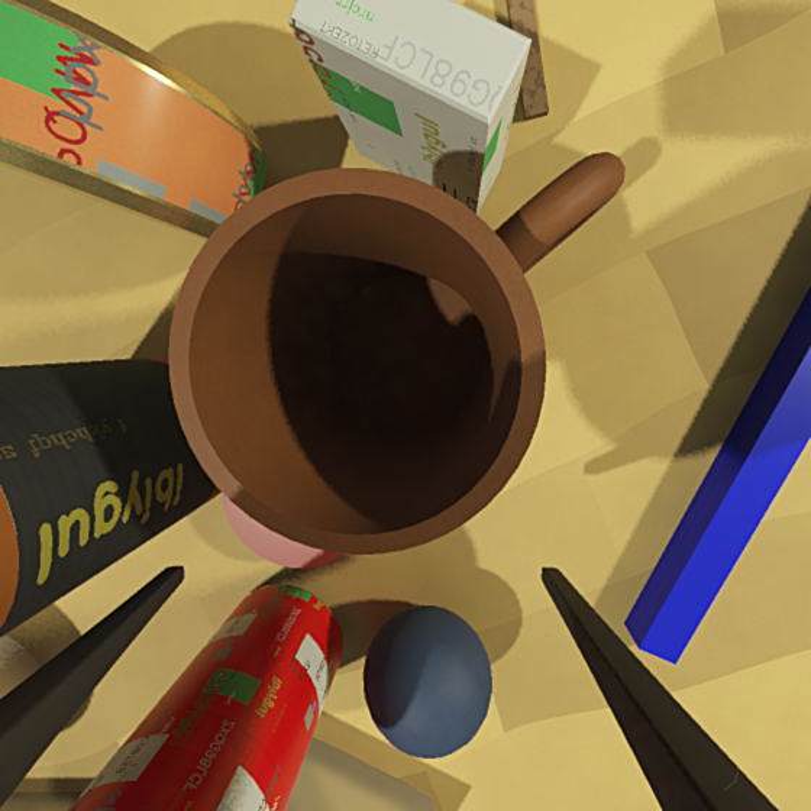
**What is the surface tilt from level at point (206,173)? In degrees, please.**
72°

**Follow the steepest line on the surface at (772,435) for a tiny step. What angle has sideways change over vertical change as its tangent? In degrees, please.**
90°

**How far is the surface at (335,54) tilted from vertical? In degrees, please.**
1°

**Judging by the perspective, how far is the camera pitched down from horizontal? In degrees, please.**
79°

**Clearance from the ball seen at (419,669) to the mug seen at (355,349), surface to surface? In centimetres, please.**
6.3 cm

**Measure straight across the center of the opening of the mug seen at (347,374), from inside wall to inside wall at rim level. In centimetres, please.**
6.4 cm

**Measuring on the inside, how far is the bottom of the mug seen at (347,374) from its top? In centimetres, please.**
9.1 cm

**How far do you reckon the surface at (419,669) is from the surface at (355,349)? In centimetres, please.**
11.8 cm

